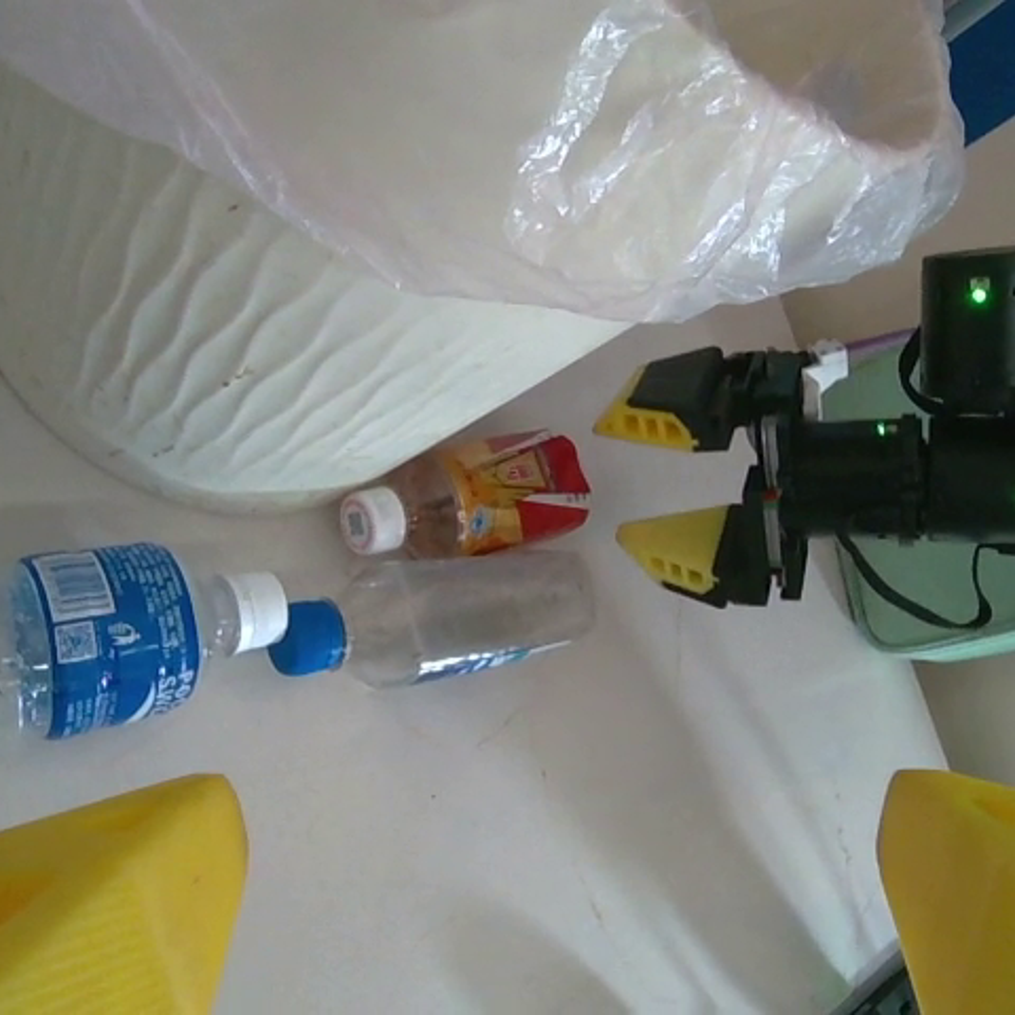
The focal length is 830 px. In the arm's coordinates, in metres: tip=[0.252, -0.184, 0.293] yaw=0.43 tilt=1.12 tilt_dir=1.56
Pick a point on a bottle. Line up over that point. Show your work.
Bottle: pixel (415, 622)
Going straight down, the gripper lands at: (32, 915)
Error right in the picture ~ 0.109 m
Error up in the picture ~ 0.116 m
Picture right, in the arm's axes = (cos(yaw), sin(yaw)) = (cos(0.43), sin(0.43)) = (0.909, 0.417)
Picture up, in the arm's axes = (-sin(yaw), cos(yaw)) = (-0.417, 0.909)
Move = error right * picture right + error up * picture up = 0.109 * (0.909, 0.417) + 0.116 * (-0.417, 0.909) = (0.051, 0.151) m
Target = tip + move = (0.252, -0.184) + (0.051, 0.151) = (0.303, -0.033) m
Distance to move = sqrt(0.051**2 + 0.151**2) = 0.159 m
Lined up before the move (within 0.02 m)? 0.159 >= 0.02, so no
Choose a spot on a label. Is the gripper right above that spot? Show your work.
Label: pixel (115, 603)
Going straight down, the gripper lands at: (32, 915)
Error right in the picture ~ -0.011 m (as if seen from straight overhead; perspective puts the point's pixel right of the landing spot)
Error up in the picture ~ 0.091 m
Picture right, in the arm's axes = (cos(yaw), sin(yaw)) = (cos(0.43), sin(0.43)) = (0.909, 0.417)
Picture up, in the arm's axes = (-sin(yaw), cos(yaw)) = (-0.417, 0.909)
Move = error right * picture right + error up * picture up = -0.011 * (0.909, 0.417) + 0.091 * (-0.417, 0.909) = (-0.048, 0.078) m
Target = tip + move = (0.252, -0.184) + (-0.048, 0.078) = (0.204, -0.106) m
Distance to move = sqrt((-0.048)**2 + 0.078**2) = 0.092 m
Lined up (within 0.02 m)? 0.092 >= 0.02, so no
